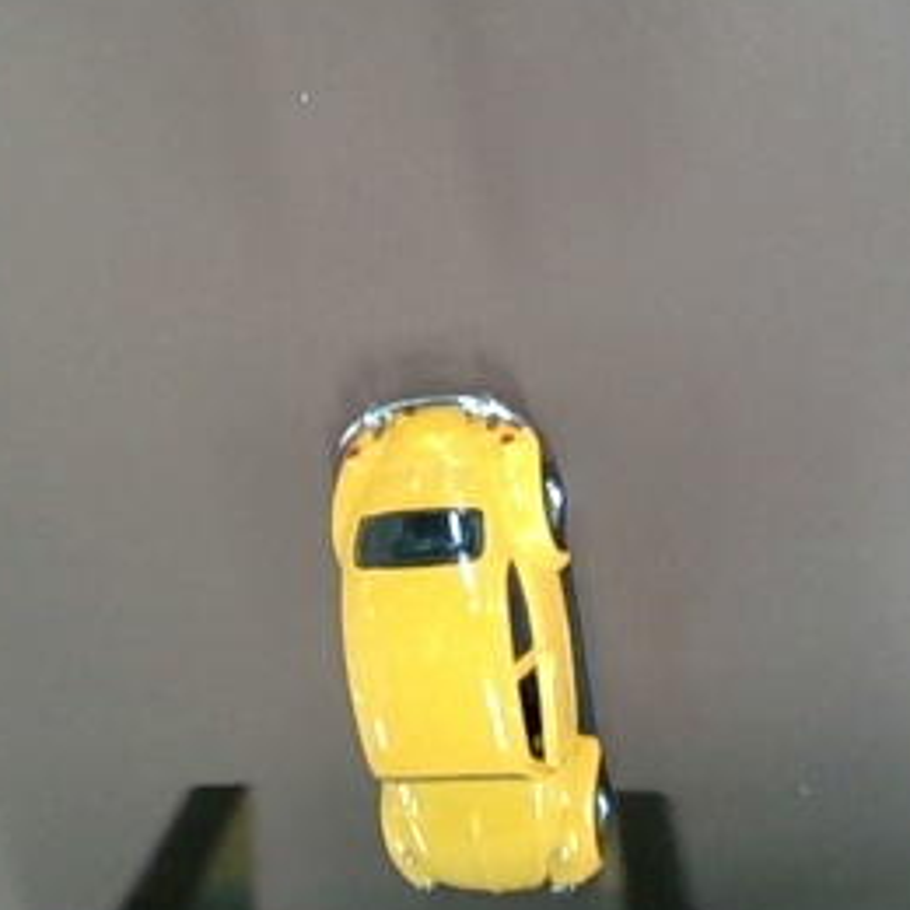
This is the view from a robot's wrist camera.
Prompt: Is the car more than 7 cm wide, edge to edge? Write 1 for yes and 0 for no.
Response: 0

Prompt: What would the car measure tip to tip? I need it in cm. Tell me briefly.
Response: The object referred to as the car is roughly 10.2 cm long.

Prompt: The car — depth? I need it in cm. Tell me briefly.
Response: From the viewpoint of this photo, the car is 25.8 cm away.

